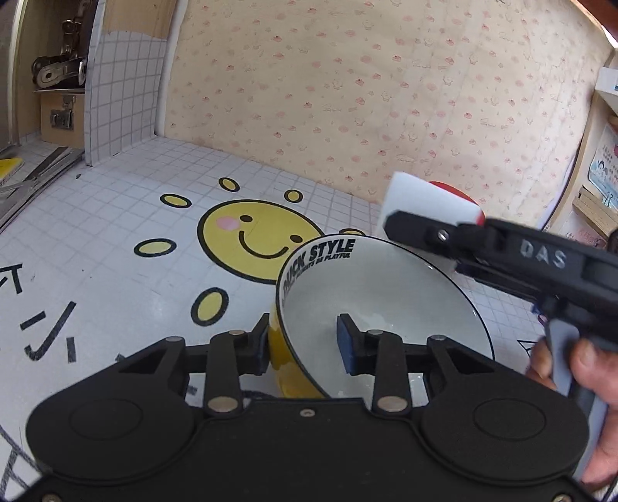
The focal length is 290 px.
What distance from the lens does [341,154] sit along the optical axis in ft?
1.173

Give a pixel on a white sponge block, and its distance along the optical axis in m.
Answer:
(429, 200), 0.158 m

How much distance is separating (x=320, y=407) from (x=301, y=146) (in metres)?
0.348

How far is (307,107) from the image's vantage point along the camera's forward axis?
1.073ft

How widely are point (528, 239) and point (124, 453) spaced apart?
14.1 cm

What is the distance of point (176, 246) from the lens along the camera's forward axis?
0.208 metres

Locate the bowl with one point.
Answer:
[386,309]

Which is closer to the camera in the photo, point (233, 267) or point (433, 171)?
point (233, 267)

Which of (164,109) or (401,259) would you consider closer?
(401,259)

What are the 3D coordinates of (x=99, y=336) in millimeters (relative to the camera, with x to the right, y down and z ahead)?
(-119, 47, 130)

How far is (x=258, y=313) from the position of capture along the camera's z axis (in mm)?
184

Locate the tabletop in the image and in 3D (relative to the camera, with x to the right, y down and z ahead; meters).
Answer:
(115, 216), at (-0.167, -0.033, 0.210)

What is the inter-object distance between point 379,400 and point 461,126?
35.1 centimetres

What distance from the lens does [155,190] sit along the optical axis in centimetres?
25.7

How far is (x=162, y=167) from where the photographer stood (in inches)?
11.72

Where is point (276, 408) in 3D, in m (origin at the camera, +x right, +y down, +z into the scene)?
(-0.007, 0.037, 0.061)

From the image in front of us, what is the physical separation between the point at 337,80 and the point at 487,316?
31.6 cm

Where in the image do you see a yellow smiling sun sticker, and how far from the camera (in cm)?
(250, 239), 24.4 cm

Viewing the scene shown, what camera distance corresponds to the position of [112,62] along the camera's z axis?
0.691ft

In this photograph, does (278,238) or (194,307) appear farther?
(278,238)

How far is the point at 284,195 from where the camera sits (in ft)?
1.063
